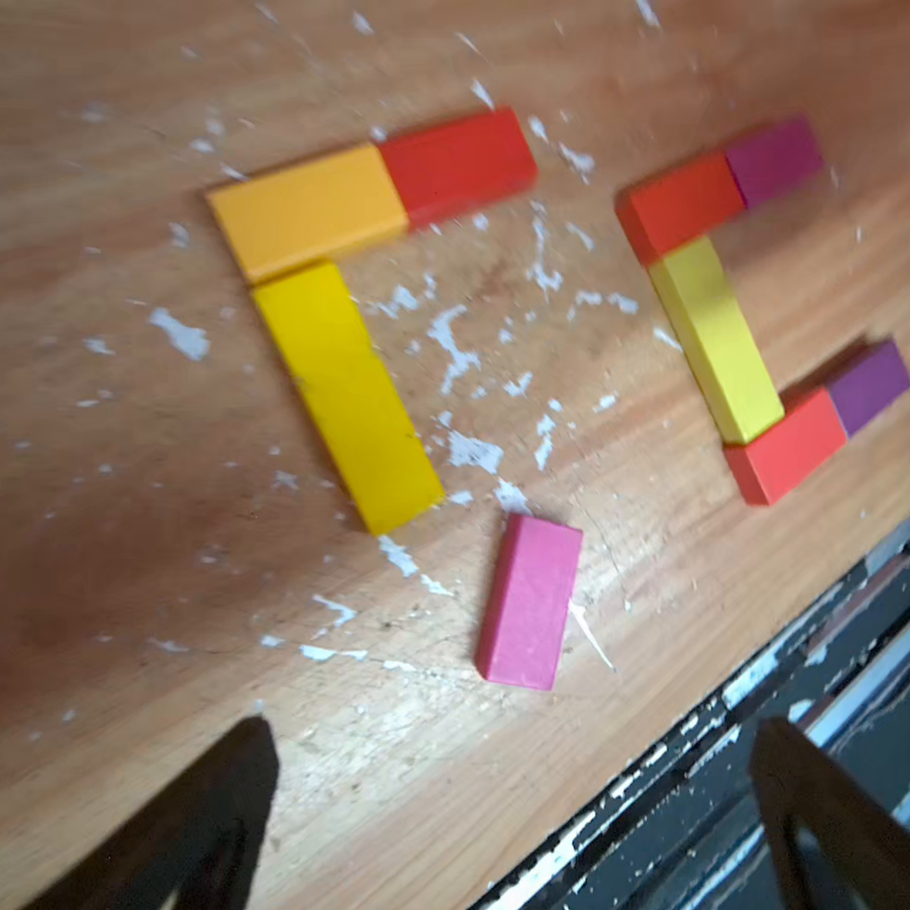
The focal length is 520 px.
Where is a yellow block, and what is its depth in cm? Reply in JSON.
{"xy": [313, 319], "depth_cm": 18.3}
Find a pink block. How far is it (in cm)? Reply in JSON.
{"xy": [519, 647], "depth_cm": 19.8}
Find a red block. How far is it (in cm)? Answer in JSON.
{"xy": [458, 165], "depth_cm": 20.3}
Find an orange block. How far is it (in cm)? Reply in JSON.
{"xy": [674, 207], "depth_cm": 23.6}
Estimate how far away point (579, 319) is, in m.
0.232
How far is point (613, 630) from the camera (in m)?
0.229
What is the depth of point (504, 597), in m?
0.199
